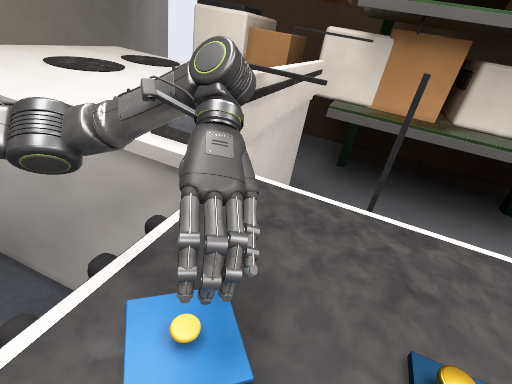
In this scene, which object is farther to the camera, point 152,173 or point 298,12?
point 298,12

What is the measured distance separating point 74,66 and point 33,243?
3.094 ft

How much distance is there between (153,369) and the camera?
1.032 feet

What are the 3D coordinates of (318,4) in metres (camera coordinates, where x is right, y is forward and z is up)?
(0.804, 3.704, 2.412)

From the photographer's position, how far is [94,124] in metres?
0.445

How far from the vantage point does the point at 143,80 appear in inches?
14.63

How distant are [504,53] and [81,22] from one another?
5.003 meters

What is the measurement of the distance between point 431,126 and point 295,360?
2.162m

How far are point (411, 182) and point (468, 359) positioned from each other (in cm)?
343.3

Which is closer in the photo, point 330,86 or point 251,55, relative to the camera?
point 330,86

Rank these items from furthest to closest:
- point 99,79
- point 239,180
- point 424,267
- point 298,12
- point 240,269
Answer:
1. point 298,12
2. point 99,79
3. point 424,267
4. point 239,180
5. point 240,269

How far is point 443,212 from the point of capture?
2886mm

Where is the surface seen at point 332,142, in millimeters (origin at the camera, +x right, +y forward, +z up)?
(1141, 4297, 739)

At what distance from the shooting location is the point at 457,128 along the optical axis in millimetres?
2121

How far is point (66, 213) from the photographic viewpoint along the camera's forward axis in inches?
47.36

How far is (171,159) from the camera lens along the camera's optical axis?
849 mm

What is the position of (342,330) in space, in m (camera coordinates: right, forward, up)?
(0.122, 0.405, -0.195)

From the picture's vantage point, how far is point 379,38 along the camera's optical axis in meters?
2.025

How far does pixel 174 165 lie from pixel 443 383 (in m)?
0.757

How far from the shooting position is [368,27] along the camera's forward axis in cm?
360.9

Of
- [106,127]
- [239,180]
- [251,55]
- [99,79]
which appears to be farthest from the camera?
[251,55]

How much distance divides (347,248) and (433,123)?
2.017 meters
